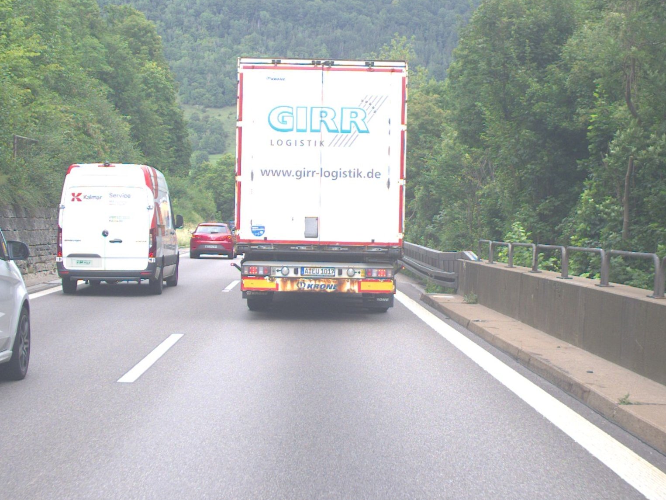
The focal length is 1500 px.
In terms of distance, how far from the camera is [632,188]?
3929cm

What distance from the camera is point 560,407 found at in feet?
40.8

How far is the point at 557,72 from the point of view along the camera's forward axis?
49.1m

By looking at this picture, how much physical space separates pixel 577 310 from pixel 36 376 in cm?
672

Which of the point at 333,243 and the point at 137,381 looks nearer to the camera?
the point at 137,381

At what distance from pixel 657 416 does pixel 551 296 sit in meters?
8.95

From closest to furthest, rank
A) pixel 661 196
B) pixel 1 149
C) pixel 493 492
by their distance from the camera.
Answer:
1. pixel 493 492
2. pixel 1 149
3. pixel 661 196

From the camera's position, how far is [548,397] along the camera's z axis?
13.2 m

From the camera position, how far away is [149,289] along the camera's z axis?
102ft

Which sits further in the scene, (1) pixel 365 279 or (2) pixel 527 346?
(1) pixel 365 279

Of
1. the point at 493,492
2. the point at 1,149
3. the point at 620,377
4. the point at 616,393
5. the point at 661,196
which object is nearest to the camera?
the point at 493,492

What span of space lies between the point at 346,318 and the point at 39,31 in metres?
22.7

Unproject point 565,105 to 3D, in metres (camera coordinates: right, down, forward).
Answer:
(7.16, -4.41, 46.11)

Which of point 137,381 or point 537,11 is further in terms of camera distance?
point 537,11

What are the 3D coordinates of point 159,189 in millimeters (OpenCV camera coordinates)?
(-3264, -1126, 28042)

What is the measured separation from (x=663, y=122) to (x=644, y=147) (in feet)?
3.10

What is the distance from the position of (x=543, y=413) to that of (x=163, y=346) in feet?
22.0

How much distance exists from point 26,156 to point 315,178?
47.2 ft

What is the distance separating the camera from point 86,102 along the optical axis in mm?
48251

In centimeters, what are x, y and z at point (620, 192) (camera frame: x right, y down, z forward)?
(832, -163, 4330)

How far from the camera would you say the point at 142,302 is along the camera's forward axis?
86.7 ft

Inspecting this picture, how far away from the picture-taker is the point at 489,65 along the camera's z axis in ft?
200

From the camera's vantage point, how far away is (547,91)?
4734cm
